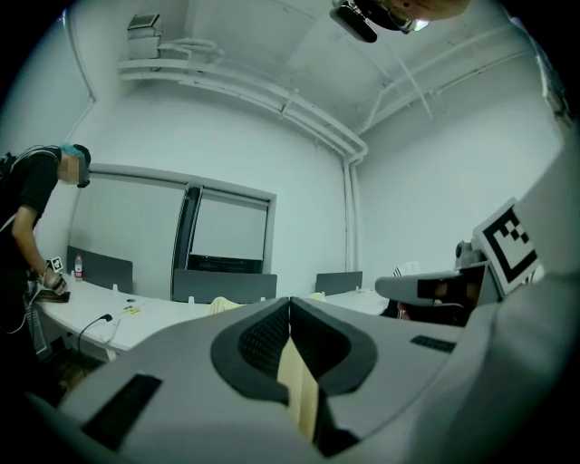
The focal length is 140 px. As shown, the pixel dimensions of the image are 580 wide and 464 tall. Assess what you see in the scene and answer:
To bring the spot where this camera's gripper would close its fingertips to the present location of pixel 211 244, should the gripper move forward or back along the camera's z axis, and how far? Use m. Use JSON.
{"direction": "forward", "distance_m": 1.027}

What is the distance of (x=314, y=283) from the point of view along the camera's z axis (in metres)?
1.39

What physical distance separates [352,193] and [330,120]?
1078mm

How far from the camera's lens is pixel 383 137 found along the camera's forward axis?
164.6 cm

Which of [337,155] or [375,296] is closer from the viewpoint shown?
[375,296]

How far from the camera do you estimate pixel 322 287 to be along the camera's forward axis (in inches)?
51.34

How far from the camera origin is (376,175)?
174.2cm

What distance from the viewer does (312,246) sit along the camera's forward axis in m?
1.44

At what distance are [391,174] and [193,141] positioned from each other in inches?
92.94

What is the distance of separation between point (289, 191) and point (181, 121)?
135.4cm

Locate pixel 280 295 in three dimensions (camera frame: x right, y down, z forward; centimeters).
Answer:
(-7.7, 60.4, 117.9)

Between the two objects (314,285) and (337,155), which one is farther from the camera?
(337,155)

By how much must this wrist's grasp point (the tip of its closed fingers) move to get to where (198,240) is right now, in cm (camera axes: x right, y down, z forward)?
(-80.5, 4.1, 97.6)

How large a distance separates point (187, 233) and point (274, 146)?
1.28 metres

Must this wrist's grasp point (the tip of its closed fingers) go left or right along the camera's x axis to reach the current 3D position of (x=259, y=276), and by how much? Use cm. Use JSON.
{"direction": "left", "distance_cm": 24.1}

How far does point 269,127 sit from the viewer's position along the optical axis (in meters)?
1.43

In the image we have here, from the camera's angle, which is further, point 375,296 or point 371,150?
point 371,150

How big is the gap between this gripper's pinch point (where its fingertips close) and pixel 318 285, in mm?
1311

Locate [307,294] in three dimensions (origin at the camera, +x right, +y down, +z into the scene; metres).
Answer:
(0.193, 0.660, 1.324)

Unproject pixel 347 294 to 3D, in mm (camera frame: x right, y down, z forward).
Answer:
(662, 726, 1396)

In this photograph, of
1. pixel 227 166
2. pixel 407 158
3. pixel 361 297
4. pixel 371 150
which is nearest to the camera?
pixel 227 166

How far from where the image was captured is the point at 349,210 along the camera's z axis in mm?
1804

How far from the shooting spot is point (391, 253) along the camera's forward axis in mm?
1444

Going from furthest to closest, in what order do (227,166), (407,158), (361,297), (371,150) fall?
(371,150), (407,158), (361,297), (227,166)

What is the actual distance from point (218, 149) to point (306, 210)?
1.09 meters

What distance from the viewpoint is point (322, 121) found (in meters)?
1.60

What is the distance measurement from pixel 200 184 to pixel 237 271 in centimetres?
89.5
